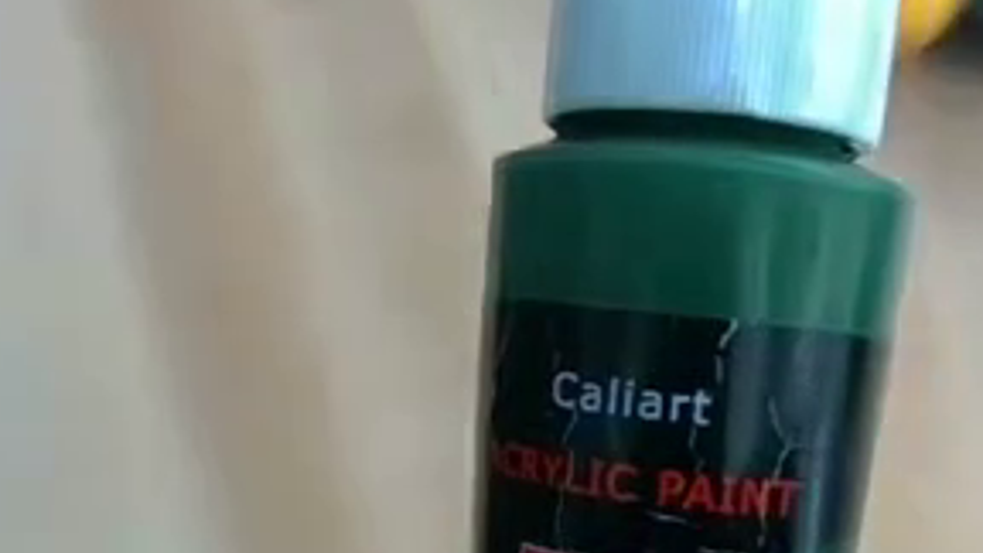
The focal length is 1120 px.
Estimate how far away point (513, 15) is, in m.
0.268
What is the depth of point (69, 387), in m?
0.230
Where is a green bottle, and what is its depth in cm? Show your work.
Position in the image: (701, 244)
Edge pixels: (479, 420), (870, 453)
Apparent size = √((870 - 479)² + (453 - 420)²) = 392 px
Real size ≈ 2.9 cm
Depth = focal length · real size / apparent size = 1120 · 2.9 / 392 = 8.3 cm
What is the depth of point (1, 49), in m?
0.250
